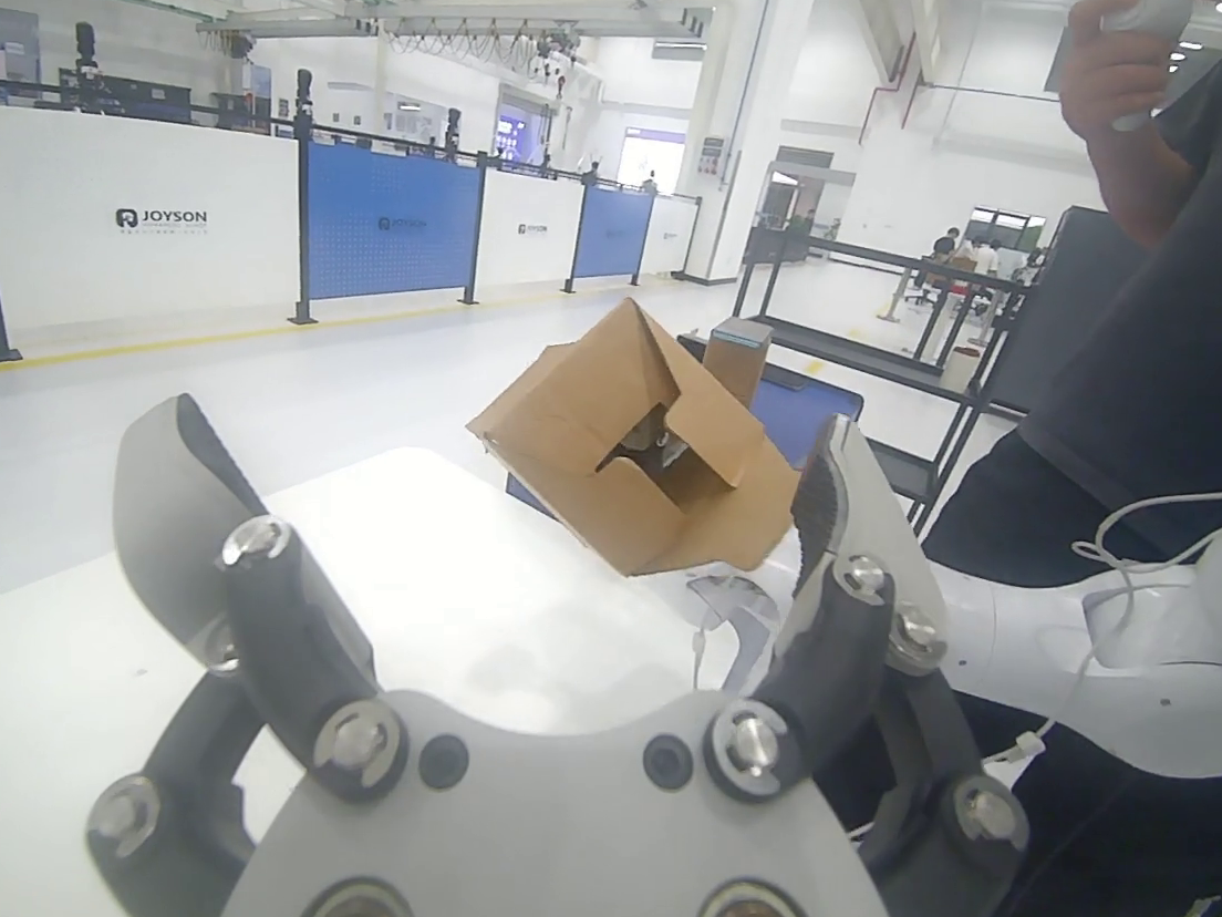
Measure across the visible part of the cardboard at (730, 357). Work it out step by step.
True size ≈ 8.4 cm
Edges: (705, 349), (763, 369)
Size in pixels = sqrt((763 - 705)^2 + (369 - 349)^2) = 61 px
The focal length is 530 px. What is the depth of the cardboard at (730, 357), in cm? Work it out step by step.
Depth = focal length * true size / size in pixels = 530 * 8.4 / 61 = 73.0 cm
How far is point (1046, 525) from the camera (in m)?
0.507
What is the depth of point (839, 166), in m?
6.850
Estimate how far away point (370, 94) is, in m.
5.802
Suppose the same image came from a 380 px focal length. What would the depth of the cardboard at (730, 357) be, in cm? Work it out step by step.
Depth = focal length * true size / size in pixels = 380 * 8.4 / 61 = 52.3 cm
